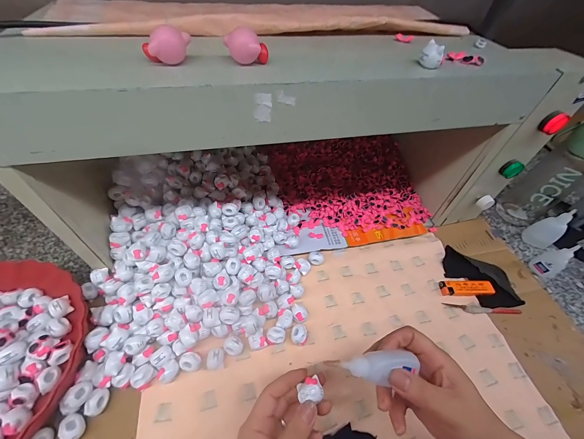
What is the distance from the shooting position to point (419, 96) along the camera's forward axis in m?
0.266

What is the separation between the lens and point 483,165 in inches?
14.70

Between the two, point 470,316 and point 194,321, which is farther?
point 470,316

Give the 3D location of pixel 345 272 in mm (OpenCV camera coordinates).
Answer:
(89, 88, 419)

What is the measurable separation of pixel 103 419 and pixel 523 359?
535 millimetres

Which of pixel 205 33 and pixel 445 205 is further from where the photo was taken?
pixel 445 205

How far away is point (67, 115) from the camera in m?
0.200

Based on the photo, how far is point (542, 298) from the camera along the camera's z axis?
40.6cm

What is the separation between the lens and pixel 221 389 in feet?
1.000

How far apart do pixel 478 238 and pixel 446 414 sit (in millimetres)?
378

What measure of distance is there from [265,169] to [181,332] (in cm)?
33.3

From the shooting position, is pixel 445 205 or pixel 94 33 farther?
pixel 445 205

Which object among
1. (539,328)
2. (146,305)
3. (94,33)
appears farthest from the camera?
(539,328)

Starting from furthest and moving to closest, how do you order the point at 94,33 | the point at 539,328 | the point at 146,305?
the point at 539,328 > the point at 146,305 > the point at 94,33

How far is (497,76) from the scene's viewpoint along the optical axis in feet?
1.055

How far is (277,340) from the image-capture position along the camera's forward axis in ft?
1.097

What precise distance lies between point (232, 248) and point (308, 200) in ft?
0.594

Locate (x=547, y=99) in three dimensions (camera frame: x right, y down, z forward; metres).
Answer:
(0.309, -0.145, 0.305)

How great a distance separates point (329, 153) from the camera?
57.3cm

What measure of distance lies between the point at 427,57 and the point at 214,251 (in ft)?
1.111

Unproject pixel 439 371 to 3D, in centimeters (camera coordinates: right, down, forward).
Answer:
(13.5, 13.9, 23.1)

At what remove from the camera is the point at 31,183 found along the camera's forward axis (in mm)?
239

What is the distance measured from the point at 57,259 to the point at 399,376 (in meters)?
0.506
